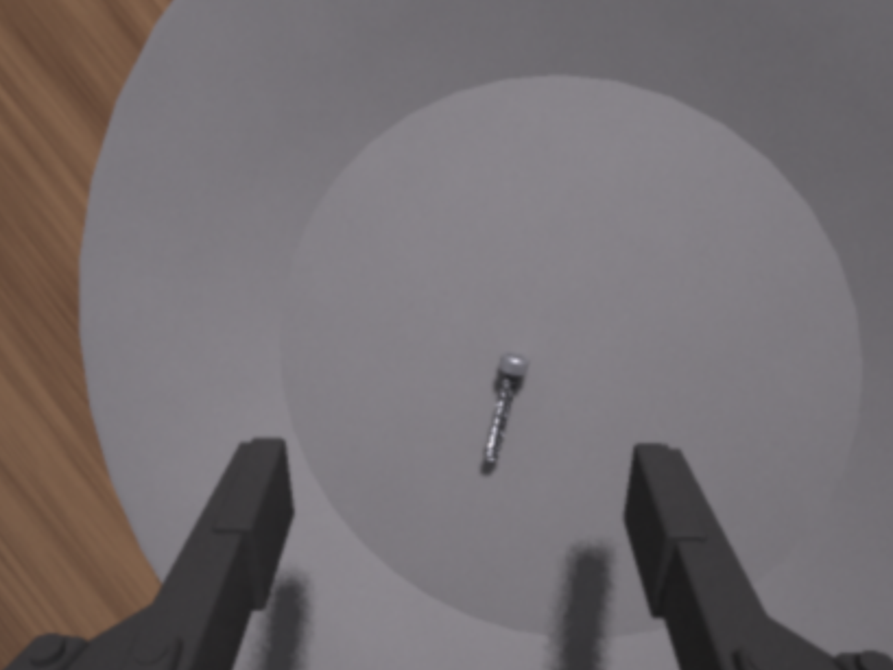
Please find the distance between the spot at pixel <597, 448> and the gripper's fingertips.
2.0 inches

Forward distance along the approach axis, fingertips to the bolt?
1.4 inches

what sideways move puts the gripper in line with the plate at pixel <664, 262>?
1.9 inches to the right

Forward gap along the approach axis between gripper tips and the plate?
1.6 inches

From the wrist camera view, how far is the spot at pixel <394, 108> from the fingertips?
3.8 inches

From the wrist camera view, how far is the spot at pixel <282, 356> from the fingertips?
3.2 inches

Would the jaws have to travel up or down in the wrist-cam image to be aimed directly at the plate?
up

